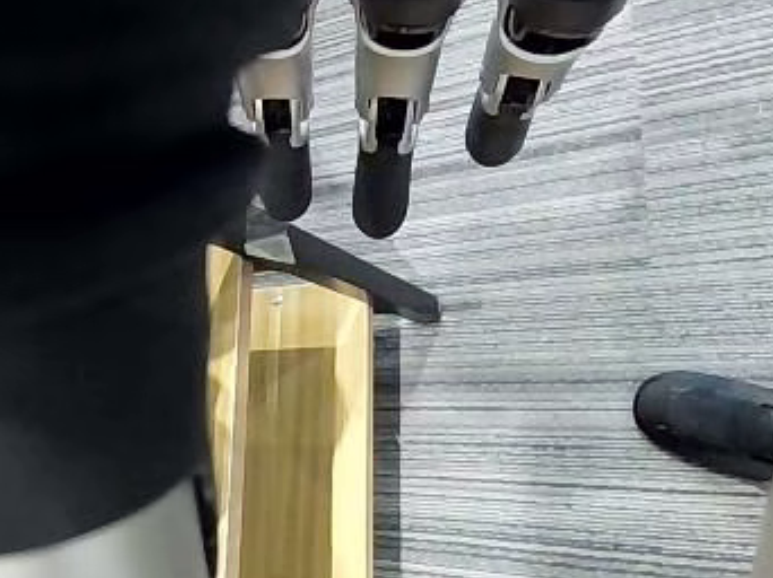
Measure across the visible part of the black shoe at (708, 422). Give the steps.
True span ≈ 6.5 cm
Endpoints: (695, 461), (723, 378)
Span in pixels = √((723 − 695)² + (461 − 378)²) = 88 px
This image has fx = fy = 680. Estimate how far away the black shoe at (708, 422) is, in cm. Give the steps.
Depth = focal length × true span / span in pixels = 680 × 6.5 / 88 = 50.2 cm
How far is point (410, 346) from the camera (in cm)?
64.1
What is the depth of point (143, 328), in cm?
5.3
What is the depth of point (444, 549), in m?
0.587
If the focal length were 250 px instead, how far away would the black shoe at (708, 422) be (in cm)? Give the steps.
Depth = focal length × true span / span in pixels = 250 × 6.5 / 88 = 18.5 cm
